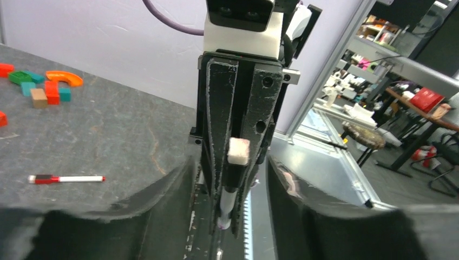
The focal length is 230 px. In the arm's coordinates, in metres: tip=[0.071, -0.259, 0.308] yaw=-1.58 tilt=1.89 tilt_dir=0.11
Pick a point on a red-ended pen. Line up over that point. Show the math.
Red-ended pen: pixel (42, 179)
Where the gripper would land: (216, 191)
Gap right in the image ≈ -0.247 m
Gap up in the image ≈ 0.180 m
Image right, in the arm's axes = (cos(yaw), sin(yaw)) = (cos(-1.58), sin(-1.58)) = (-0.009, -1.000)
Image up, in the arm's axes = (-sin(yaw), cos(yaw)) = (1.000, -0.009)
Move = gap right × image right + gap up × image up = -0.247 × (-0.009, -1.000) + 0.180 × (1.000, -0.009) = (0.182, 0.245) m
New position = tip + move = (0.071, -0.259) + (0.182, 0.245) = (0.253, -0.014) m
Distance to move = √(0.182² + 0.245²) = 0.305 m
Lined up already (within 0.02 m)? 0.305 ≥ 0.02, so no
